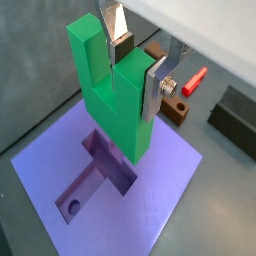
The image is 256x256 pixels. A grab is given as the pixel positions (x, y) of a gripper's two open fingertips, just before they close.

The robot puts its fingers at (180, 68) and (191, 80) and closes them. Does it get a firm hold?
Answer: No

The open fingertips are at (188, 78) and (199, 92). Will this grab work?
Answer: Yes

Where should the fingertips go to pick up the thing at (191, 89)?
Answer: [[189, 78], [201, 88]]

